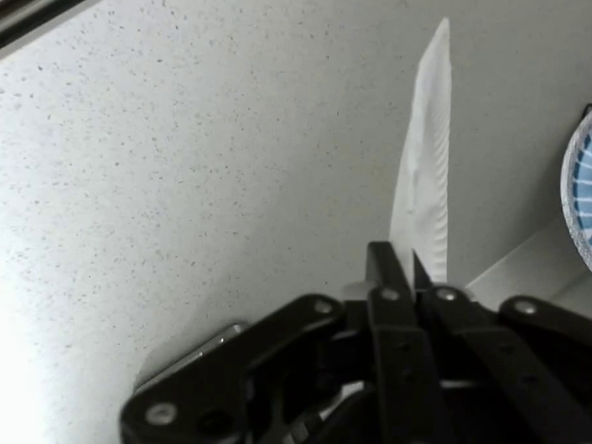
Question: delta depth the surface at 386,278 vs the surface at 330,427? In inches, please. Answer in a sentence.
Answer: The offset in depth of the surface at 386,278 relative to the surface at 330,427 is 2.1 inches.

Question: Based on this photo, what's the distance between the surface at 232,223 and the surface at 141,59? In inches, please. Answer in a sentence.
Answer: The distance separating the surface at 232,223 and the surface at 141,59 is roughly 7.5 inches.

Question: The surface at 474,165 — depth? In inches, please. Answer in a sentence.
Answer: In this image, the depth of the surface at 474,165 is roughly 25.7 inches.

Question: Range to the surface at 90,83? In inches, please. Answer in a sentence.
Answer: The z-distance from the camera to the surface at 90,83 is 15.4 inches.

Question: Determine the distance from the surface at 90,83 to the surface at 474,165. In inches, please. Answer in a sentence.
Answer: In the real scene, the surface at 90,83 and the surface at 474,165 are separated by 19.2 inches, point to point.

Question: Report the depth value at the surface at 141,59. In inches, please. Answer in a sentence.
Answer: The range from the camera to the surface at 141,59 is 15.7 inches.

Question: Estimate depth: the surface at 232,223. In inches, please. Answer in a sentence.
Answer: From where the picture was taken, the surface at 232,223 is about 20.3 inches away.

